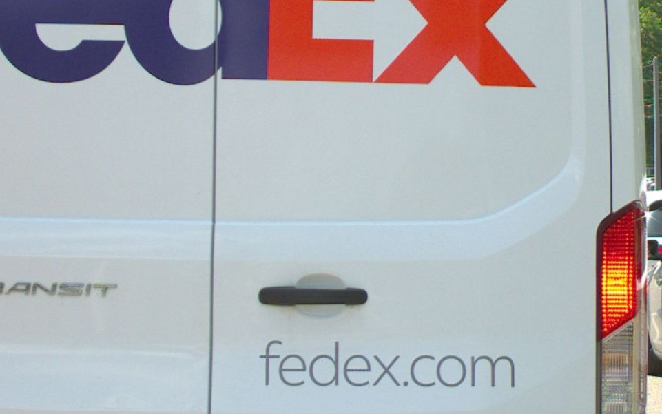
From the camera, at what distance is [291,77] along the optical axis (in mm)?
5194

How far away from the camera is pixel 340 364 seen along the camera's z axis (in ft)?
16.9

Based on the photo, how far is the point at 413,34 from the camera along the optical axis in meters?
5.21

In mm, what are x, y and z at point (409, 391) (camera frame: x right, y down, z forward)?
(170, 397, 5112)

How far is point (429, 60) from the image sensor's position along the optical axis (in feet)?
17.1

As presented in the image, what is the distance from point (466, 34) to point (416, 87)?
16 centimetres

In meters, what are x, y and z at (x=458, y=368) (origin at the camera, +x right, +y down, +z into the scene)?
(0.28, 0.35, 5.17)

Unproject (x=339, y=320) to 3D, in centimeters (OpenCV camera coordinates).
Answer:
(2, 25, 512)

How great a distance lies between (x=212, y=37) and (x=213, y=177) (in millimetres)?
309

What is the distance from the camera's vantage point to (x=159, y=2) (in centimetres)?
523

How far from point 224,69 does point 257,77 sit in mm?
116

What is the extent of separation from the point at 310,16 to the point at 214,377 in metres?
0.82

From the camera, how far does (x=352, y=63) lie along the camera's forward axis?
17.2 ft

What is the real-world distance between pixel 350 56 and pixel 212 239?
1.66 feet

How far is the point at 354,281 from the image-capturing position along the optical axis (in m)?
5.17

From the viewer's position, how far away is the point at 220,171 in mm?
5205

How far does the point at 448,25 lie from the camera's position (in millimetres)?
5227

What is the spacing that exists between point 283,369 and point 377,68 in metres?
0.69
